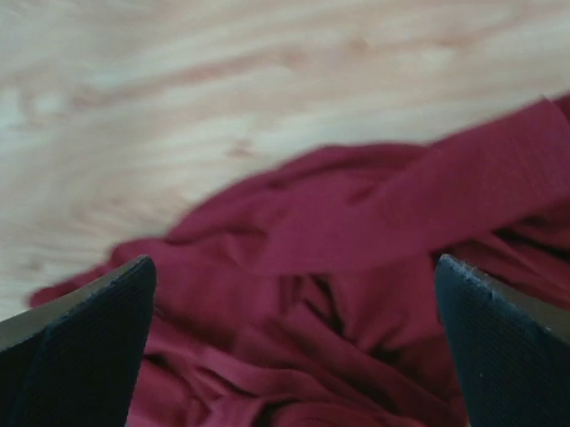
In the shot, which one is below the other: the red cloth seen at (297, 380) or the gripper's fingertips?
The red cloth seen at (297, 380).

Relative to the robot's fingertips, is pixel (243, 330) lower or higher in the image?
Lower.

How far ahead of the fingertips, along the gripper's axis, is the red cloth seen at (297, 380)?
1.3 cm.

